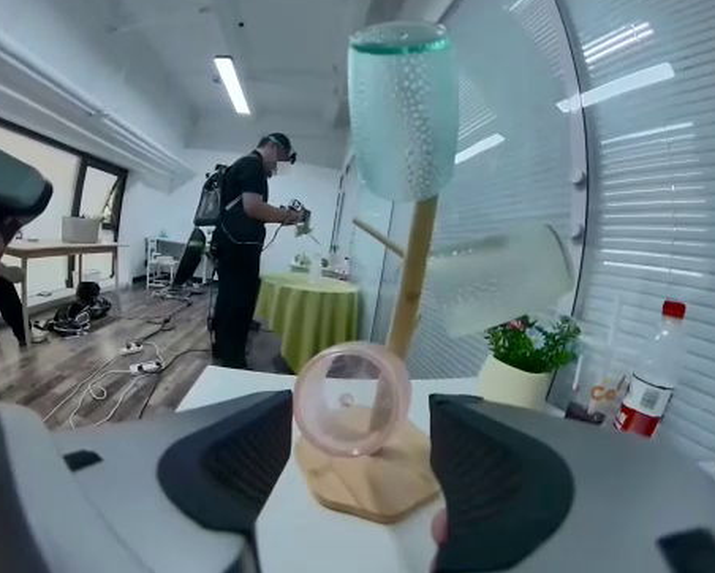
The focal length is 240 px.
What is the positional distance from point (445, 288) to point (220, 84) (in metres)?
4.506

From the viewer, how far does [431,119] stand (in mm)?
109

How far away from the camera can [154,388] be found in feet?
3.815

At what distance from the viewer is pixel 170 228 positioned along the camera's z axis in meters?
3.569

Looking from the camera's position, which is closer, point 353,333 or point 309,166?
point 353,333

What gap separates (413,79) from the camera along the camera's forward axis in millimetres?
91

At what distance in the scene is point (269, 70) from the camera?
2.516 meters

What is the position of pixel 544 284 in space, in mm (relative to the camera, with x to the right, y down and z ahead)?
(131, 0, 143)

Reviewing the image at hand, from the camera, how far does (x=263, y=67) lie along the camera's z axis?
8.015ft

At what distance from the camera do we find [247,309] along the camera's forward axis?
1.520 meters

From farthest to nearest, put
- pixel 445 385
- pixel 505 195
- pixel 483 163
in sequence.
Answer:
1. pixel 483 163
2. pixel 505 195
3. pixel 445 385

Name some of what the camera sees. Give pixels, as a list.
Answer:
- clear cup [524,261]

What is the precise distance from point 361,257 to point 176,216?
12.385ft

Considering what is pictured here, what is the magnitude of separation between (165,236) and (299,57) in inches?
142.81

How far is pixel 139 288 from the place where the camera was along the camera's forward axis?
9.678ft

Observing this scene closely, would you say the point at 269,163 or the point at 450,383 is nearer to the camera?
the point at 450,383

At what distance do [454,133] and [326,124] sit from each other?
4.667m

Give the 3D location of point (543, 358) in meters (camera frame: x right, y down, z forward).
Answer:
(0.312, 0.125, 0.338)
